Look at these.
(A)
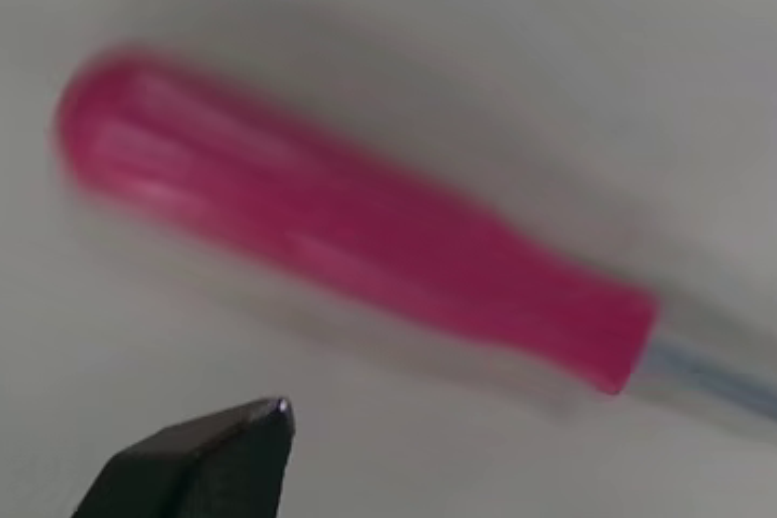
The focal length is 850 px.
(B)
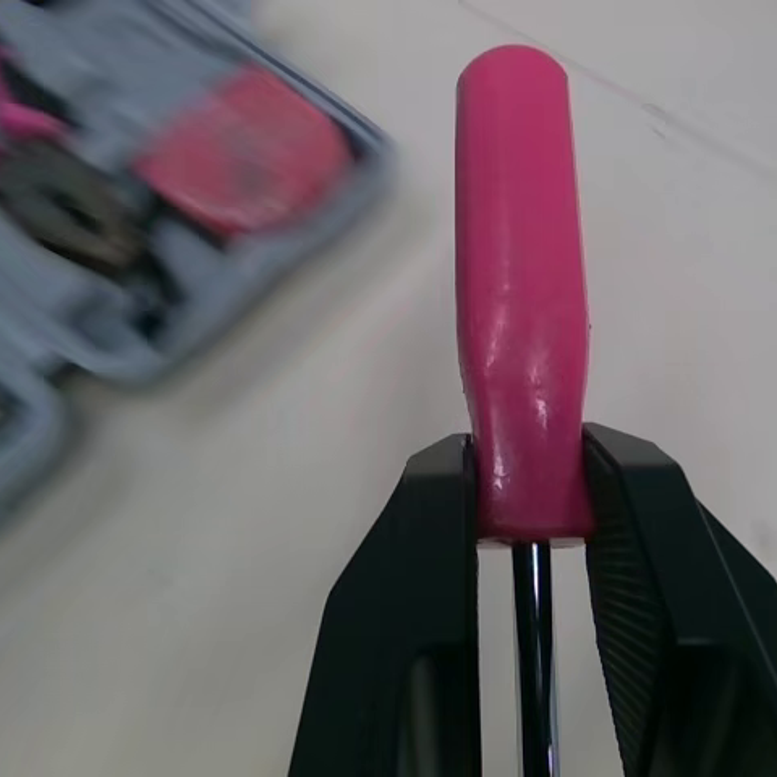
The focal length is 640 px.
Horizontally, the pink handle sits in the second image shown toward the right.
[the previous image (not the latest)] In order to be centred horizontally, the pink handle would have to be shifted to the right.
